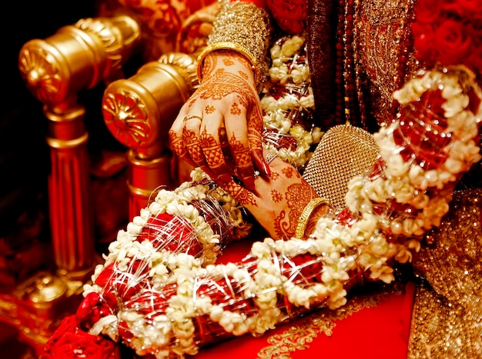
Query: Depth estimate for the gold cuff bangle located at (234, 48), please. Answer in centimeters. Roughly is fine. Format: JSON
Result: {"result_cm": 104}
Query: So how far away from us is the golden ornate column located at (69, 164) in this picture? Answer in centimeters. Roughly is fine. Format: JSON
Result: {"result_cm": 139}
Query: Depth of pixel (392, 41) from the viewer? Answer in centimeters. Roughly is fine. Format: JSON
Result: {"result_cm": 95}
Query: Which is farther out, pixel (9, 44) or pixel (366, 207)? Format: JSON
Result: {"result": "pixel (9, 44)"}
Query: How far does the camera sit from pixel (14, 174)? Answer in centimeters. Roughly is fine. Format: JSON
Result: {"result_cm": 136}
